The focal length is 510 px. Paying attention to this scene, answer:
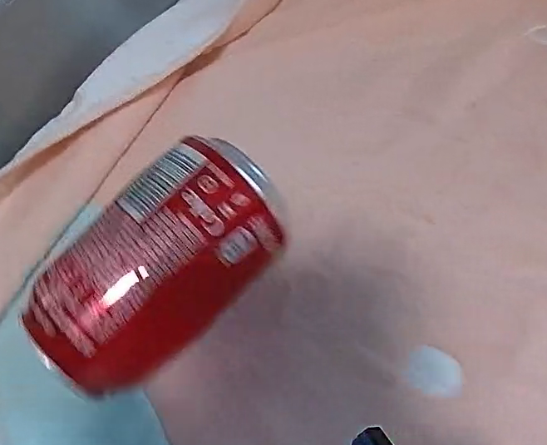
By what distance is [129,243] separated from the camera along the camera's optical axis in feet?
0.612

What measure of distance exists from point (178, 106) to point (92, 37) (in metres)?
0.091

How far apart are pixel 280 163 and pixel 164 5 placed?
0.650 feet

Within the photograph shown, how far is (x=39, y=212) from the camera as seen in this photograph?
29.8 cm

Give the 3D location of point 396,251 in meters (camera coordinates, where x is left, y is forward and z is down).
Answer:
(-0.055, 0.221, 0.012)

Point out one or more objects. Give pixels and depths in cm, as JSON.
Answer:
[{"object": "red can", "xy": [160, 264], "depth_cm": 18.3}]

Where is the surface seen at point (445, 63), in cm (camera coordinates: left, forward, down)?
(-10.5, 28.2, -9.5)

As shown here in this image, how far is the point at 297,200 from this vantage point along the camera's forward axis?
255mm

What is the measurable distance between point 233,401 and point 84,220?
162mm

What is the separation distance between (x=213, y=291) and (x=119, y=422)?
79mm

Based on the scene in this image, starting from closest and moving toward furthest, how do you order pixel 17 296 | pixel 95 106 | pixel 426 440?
pixel 426 440
pixel 17 296
pixel 95 106

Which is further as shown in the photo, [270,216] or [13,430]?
[13,430]

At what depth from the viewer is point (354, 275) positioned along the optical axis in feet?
0.723

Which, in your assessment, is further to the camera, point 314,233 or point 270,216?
point 314,233

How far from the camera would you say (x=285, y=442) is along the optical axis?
184mm

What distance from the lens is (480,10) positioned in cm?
30.5

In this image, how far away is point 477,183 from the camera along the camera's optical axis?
22.8 cm

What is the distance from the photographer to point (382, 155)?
25.6 centimetres
